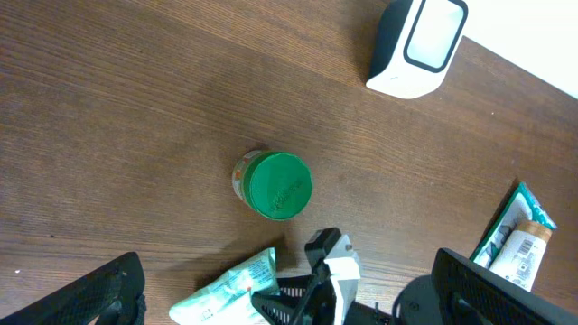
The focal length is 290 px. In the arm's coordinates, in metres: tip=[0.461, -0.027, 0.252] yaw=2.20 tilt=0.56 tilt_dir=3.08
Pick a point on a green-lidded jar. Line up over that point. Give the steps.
Green-lidded jar: pixel (272, 172)
Spot straight below the gripper: (204, 185)
Offset right in the picture: about 0.054 m
Offset up in the picture: about 0.019 m
Picture right, in the arm's axes = (cos(yaw), sin(yaw)) = (cos(2.20), sin(2.20)) = (-0.589, 0.808)
Picture up, in the arm's axes = (-sin(yaw), cos(yaw)) = (-0.808, -0.589)
Move = offset right * picture right + offset up * picture up = 0.054 * (-0.589, 0.808) + 0.019 * (-0.808, -0.589) = (-0.047, 0.032) m
Target = tip + move = (0.461, -0.027) + (-0.047, 0.032) = (0.414, 0.005) m
Length of the move = sqrt((-0.047)^2 + 0.032^2) = 0.057 m
Already lined up (within 0.02 m)? 0.057 >= 0.02, so no
